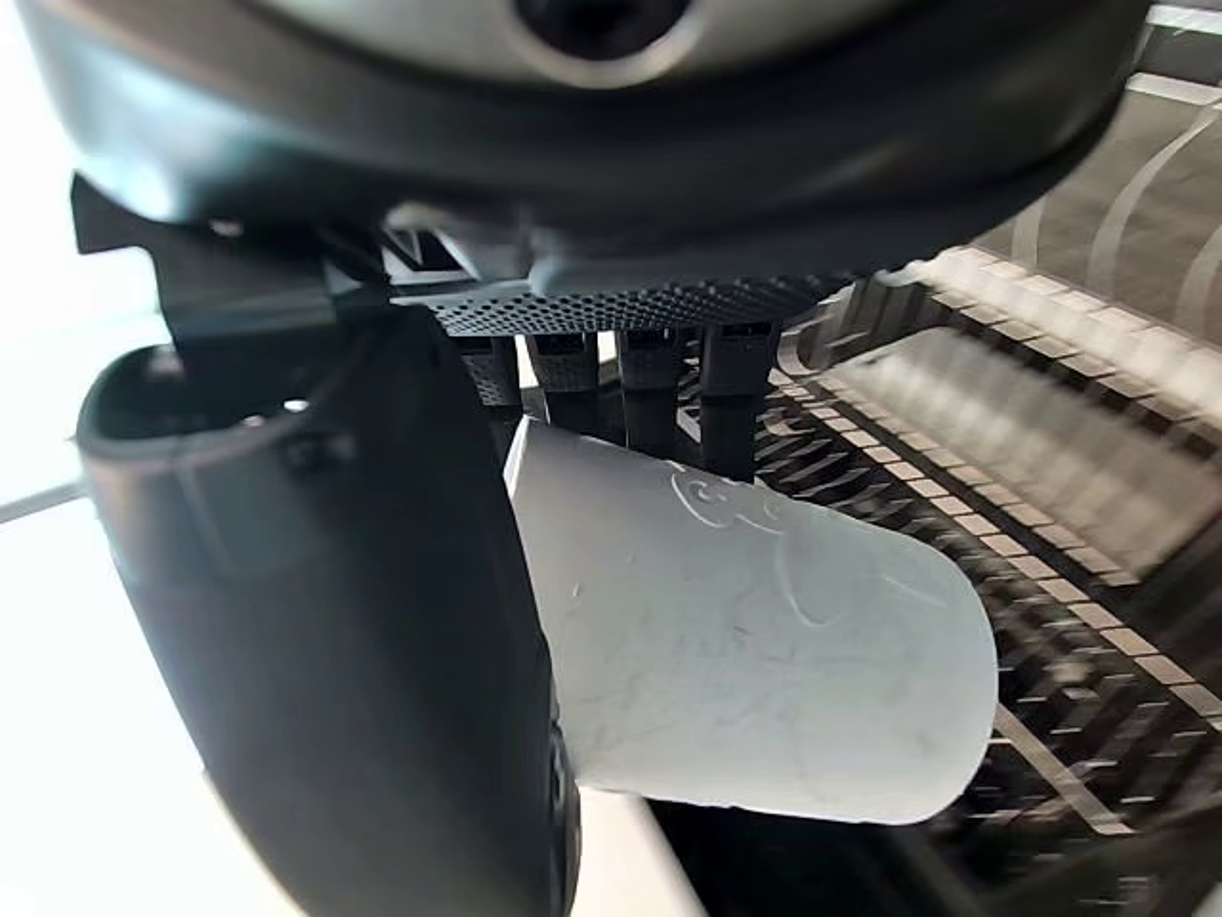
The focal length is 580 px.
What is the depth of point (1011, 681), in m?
0.358
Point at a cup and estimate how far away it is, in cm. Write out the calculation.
Pixel: (764, 650)
Endpoints: (694, 802), (780, 495)
Span in pixels = √((780 − 694)² + (802 − 495)²) = 319 px
Real span ≈ 5.8 cm
Distance from the camera = focal length × real span ÷ span in pixels = 580 × 5.8 ÷ 319 = 10.5 cm
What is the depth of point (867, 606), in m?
0.109
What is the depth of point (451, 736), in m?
0.056
